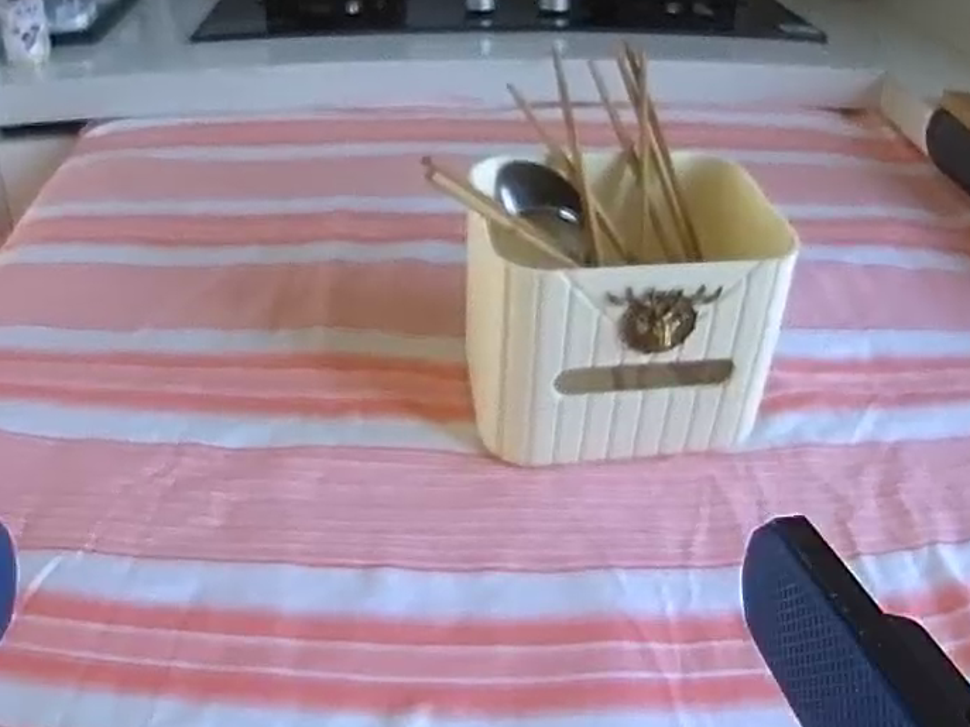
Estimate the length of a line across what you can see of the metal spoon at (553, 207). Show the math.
True size ≈ 6.6 cm
Edges: (499, 167), (590, 235)
Apparent size = √((590 − 499)² + (235 − 167)²) = 114 px
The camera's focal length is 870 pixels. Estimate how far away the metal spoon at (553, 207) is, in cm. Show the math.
Distance = focal length × true size / apparent size = 870 × 6.6 / 114 = 50.4 cm
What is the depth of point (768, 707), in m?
0.316
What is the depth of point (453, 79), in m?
0.871
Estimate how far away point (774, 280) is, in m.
0.398
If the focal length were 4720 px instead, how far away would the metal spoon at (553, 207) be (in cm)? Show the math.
Distance = focal length × true size / apparent size = 4720 × 6.6 / 114 = 273.3 cm
